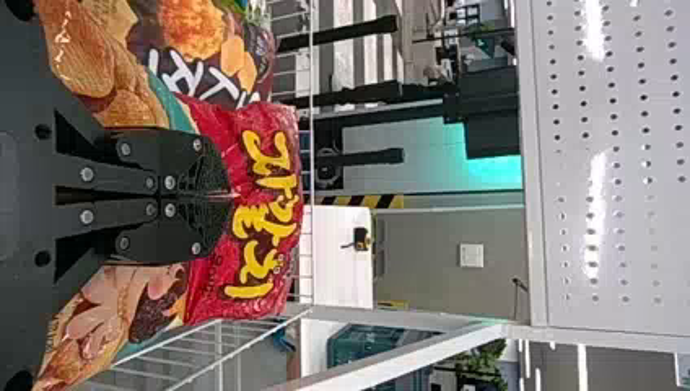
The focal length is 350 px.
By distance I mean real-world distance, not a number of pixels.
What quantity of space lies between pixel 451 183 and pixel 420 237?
35.5 cm

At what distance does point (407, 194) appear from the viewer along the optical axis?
2104 mm

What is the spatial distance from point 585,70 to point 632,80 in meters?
0.042

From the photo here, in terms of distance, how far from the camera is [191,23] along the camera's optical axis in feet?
0.985

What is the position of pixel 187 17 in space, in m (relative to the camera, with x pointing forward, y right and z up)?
(0.297, -0.138, 0.150)

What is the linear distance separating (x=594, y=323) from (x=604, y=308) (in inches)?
0.67

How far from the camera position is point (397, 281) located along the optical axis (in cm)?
206.3

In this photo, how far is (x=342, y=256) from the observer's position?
1.117m

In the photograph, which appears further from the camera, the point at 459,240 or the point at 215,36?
the point at 459,240

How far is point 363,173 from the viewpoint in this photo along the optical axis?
2201mm

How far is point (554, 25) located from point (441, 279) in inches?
69.56

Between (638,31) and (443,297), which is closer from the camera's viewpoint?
(638,31)

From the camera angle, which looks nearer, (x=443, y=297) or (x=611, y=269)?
(x=611, y=269)

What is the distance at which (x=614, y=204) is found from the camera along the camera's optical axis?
33.9cm

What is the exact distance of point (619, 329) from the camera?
33.2cm

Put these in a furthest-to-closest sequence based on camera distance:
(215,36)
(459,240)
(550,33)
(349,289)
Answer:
(459,240), (349,289), (550,33), (215,36)

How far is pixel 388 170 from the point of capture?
7.048ft

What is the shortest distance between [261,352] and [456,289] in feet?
3.956

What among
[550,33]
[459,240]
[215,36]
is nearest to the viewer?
[215,36]

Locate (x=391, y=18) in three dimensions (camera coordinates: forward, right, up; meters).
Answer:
(1.614, 0.188, 0.803)

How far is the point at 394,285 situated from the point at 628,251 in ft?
5.899

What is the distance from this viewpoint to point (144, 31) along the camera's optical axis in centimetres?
27.1

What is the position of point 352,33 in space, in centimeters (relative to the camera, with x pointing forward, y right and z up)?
(169.8, 1.0, 77.4)
